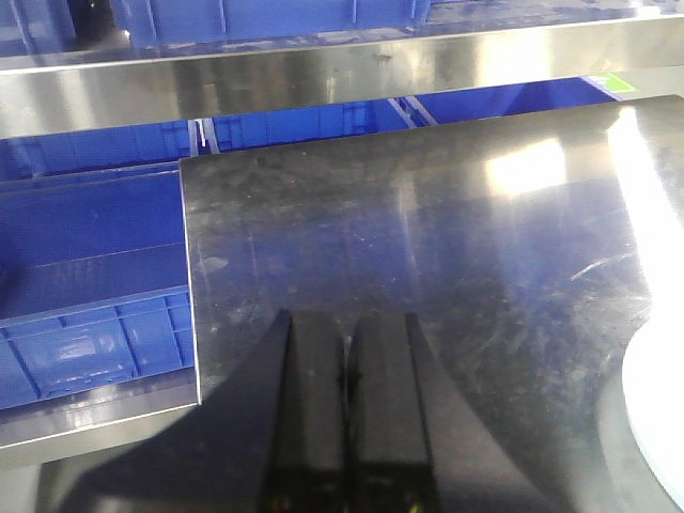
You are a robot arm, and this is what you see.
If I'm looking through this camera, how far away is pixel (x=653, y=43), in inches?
About 20.5in

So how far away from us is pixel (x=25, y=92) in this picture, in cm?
About 42.8cm

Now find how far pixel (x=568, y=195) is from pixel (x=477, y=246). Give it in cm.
About 12.4cm

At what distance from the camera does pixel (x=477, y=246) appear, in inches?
About 17.2in

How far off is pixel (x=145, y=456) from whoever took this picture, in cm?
About 6.6cm

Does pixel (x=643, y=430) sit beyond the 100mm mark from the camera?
Yes

